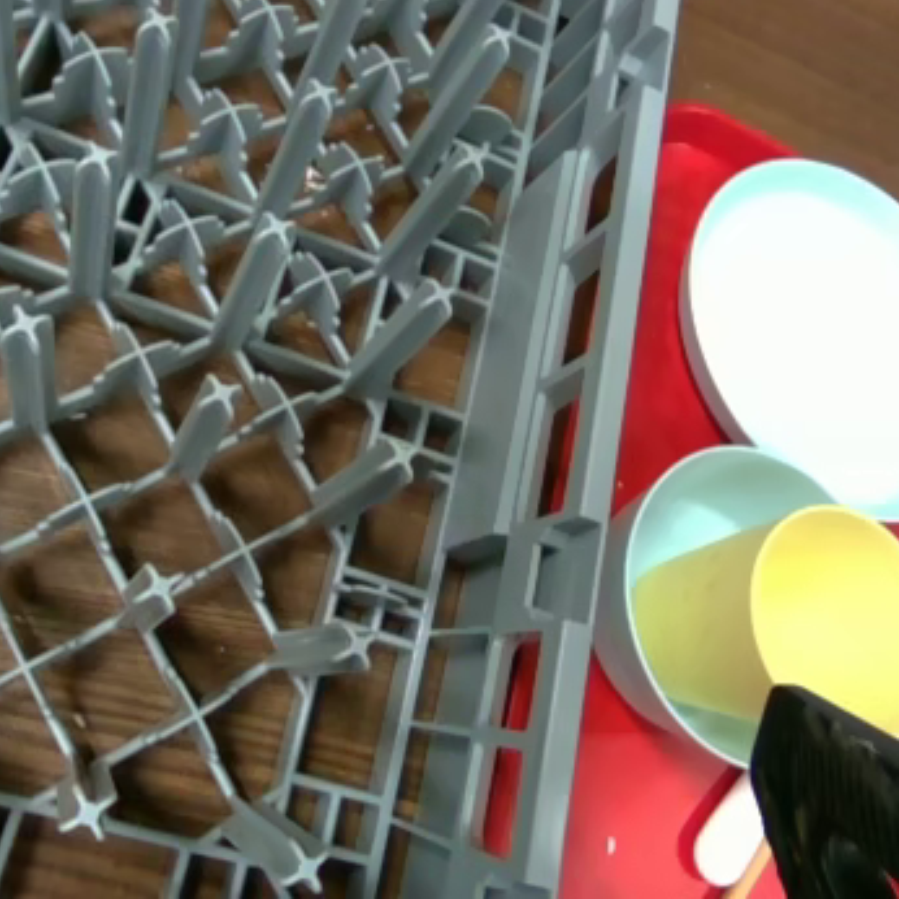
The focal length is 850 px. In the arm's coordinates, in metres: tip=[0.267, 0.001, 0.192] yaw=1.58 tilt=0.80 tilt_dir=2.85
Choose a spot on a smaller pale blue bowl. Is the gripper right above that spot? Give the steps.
Smaller pale blue bowl: pixel (728, 492)
Spot straight below the gripper: (165, 707)
Gap right in the image ~ 0.219 m
Gap up in the image ~ 0.085 m
Image right, in the arm's axes = (cos(yaw), sin(yaw)) = (cos(1.58), sin(1.58)) = (-0.009, 1.000)
Image up, in the arm's axes = (-sin(yaw), cos(yaw)) = (-1.000, -0.009)
Move = gap right * image right + gap up * image up = 0.219 * (-0.009, 1.000) + 0.085 * (-1.000, -0.009) = (-0.087, 0.218) m
Goal = tip + move = (0.267, 0.001) + (-0.087, 0.218) = (0.180, 0.219) m
Length of the move = sqrt((-0.087)**2 + 0.218**2) = 0.235 m
Lined up (within 0.02 m)? 0.235 >= 0.02, so no
